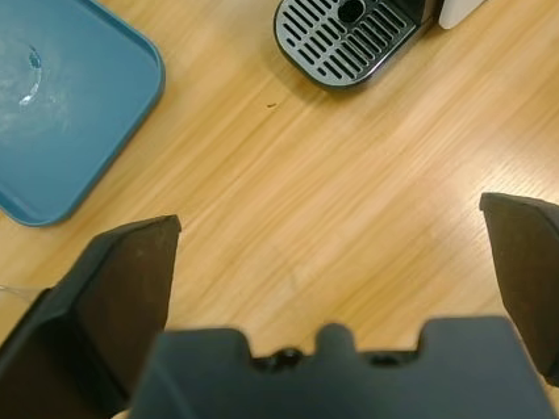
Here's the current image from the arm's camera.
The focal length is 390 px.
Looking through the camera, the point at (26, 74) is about 350 mm away.
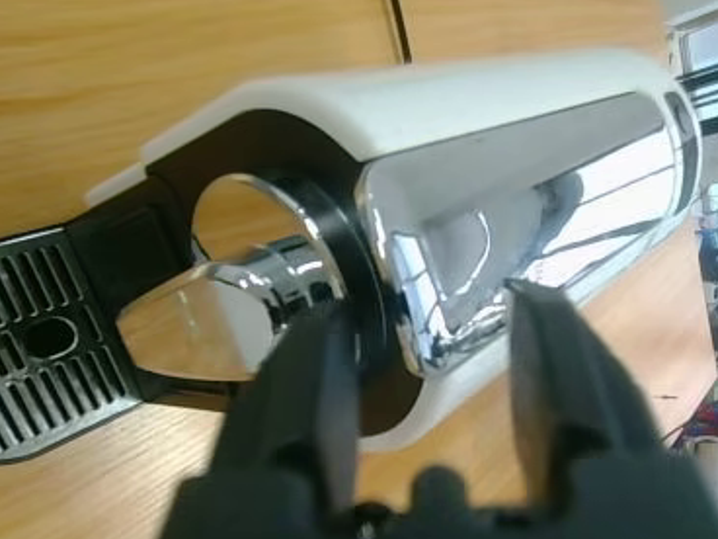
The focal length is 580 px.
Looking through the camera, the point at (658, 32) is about 823 mm away.
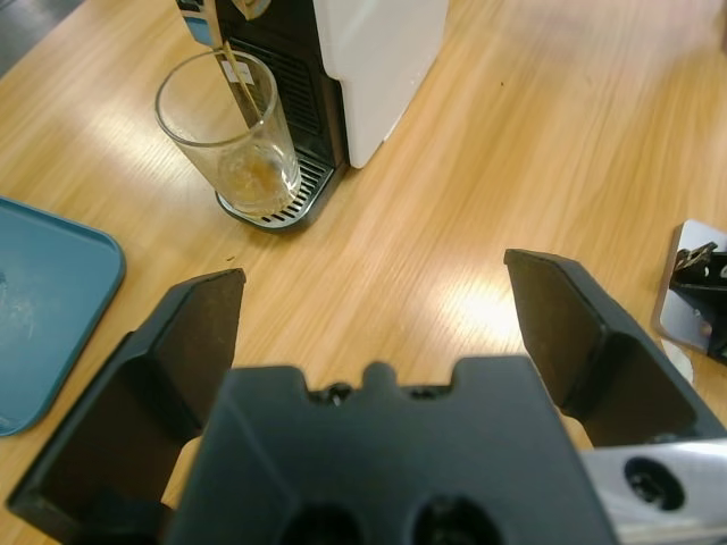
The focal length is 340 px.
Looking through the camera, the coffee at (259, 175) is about 227 mm away.
